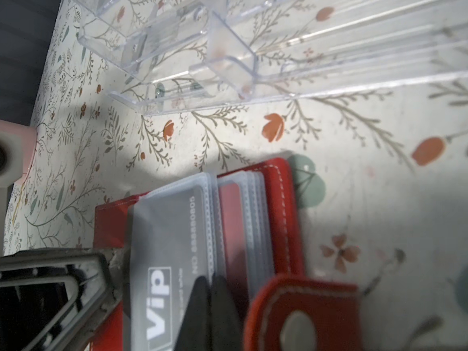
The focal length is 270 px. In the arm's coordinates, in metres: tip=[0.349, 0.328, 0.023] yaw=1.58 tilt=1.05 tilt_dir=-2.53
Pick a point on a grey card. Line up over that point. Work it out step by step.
Grey card: pixel (168, 252)
Where the gripper would land: (249, 288)
Error right in the picture ≈ -0.020 m
Error up in the picture ≈ 0.013 m
Picture right, in the arm's axes = (cos(yaw), sin(yaw)) = (cos(1.58), sin(1.58)) = (-0.009, 1.000)
Picture up, in the arm's axes = (-sin(yaw), cos(yaw)) = (-1.000, -0.009)
Move = error right × picture right + error up × picture up = -0.020 × (-0.009, 1.000) + 0.013 × (-1.000, -0.009) = (-0.013, -0.020) m
Target = tip + move = (0.349, 0.328) + (-0.013, -0.020) = (0.336, 0.308) m
Distance to move = √((-0.013)² + (-0.020)²) = 0.024 m
Lined up before the move (within 0.02 m)? 0.024 ≥ 0.02, so no
